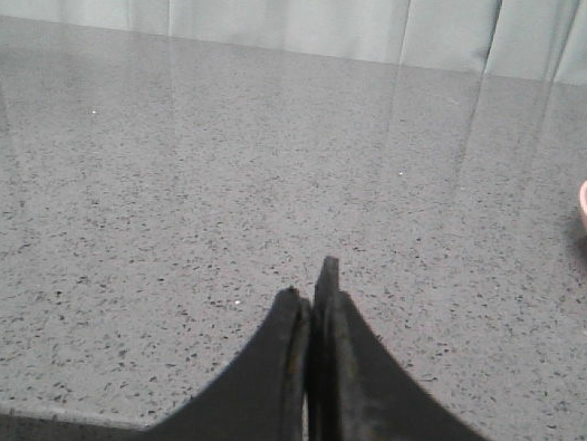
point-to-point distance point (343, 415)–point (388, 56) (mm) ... 740
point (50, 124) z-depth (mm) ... 432
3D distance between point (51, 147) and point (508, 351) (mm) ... 322
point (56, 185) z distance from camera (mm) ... 340
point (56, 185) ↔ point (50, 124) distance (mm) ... 114
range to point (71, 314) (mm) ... 236
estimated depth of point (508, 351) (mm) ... 233
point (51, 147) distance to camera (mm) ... 390
